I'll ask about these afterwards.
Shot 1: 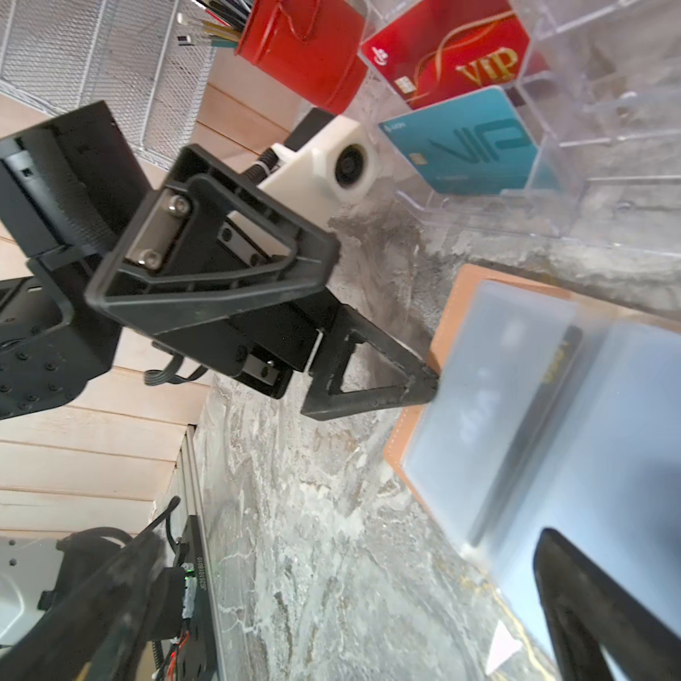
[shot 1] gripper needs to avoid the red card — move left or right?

left

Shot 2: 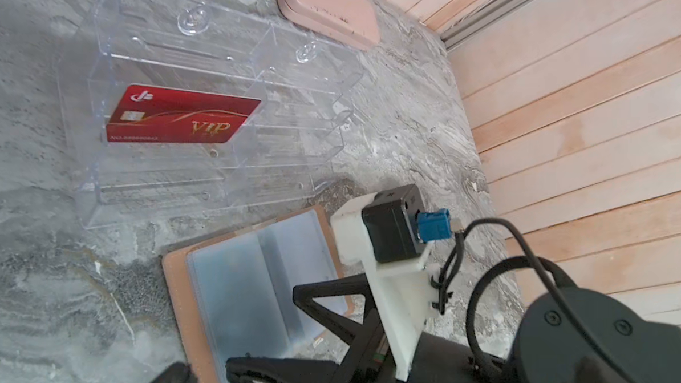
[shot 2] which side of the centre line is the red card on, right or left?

left

